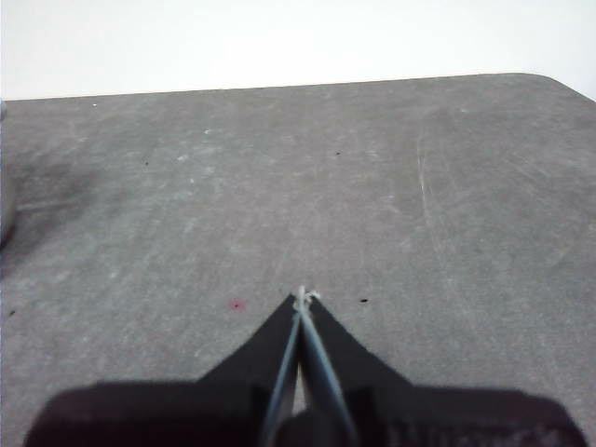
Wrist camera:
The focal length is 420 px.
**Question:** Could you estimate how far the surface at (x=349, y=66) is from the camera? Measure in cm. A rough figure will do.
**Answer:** 70cm

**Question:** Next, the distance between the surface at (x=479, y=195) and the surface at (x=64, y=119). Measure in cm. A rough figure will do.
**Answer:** 57cm

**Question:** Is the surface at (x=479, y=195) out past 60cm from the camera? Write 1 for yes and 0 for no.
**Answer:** 0

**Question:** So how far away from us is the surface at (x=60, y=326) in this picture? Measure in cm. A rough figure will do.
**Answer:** 28cm

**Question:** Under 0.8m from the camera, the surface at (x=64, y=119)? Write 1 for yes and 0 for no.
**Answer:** 1

